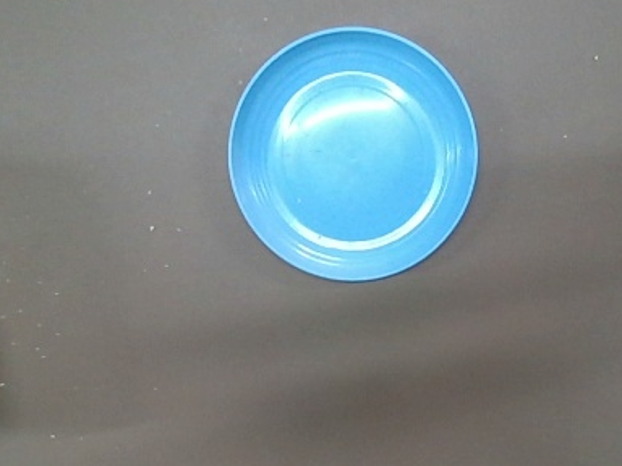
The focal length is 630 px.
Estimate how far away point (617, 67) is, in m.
0.511
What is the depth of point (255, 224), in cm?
50.9
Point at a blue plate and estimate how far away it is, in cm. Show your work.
Position in the image: (353, 139)
Endpoints: (353, 28), (353, 280)
Size in pixels = 280 − 28 = 252 px
True size ≈ 19.9 cm
Distance = focal length × true size / size in pixels = 630 × 19.9 / 252 = 49.8 cm
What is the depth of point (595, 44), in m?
0.507
